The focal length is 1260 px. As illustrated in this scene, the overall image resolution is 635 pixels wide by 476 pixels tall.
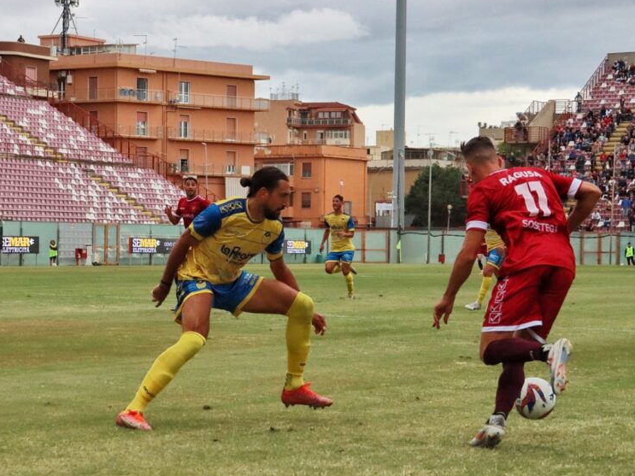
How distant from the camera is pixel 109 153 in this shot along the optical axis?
73724 millimetres

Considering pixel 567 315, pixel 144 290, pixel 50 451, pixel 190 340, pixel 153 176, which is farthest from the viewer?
pixel 153 176

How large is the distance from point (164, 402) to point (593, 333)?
873 cm

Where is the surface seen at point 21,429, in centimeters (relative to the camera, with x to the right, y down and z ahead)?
(-195, 126, 831)

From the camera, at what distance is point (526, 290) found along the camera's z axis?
7891 mm

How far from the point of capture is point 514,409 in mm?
9535

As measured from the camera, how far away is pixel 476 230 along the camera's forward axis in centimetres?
781

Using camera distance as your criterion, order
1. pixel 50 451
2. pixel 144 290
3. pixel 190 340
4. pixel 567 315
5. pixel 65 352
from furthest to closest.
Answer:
pixel 144 290
pixel 567 315
pixel 65 352
pixel 190 340
pixel 50 451

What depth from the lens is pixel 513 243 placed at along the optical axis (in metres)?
8.01

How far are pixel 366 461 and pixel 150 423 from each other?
6.75 ft

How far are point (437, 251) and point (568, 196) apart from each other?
192ft

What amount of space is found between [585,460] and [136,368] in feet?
19.8

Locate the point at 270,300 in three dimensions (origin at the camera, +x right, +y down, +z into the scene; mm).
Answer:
(-353, 469, 9490)

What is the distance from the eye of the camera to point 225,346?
48.8 ft

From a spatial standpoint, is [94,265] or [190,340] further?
[94,265]

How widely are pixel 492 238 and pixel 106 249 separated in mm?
34676

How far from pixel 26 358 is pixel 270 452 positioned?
6.34 metres

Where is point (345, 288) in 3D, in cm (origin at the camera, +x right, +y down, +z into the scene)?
(68, 121, 3031)

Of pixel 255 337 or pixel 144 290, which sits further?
pixel 144 290

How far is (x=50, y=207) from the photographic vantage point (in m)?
63.3

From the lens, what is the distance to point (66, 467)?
693 cm

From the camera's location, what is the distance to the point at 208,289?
9238mm

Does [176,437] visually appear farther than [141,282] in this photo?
No
